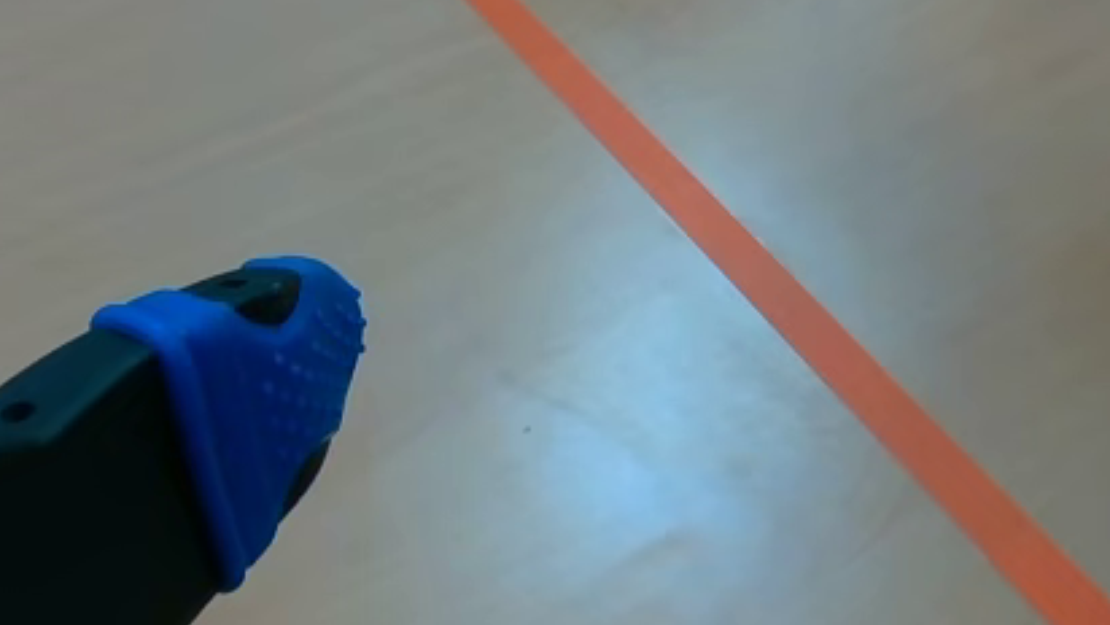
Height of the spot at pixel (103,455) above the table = 9 inches.
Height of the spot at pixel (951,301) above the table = 0 inches.
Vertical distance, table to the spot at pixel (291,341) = 9 inches.
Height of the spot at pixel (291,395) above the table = 8 inches.
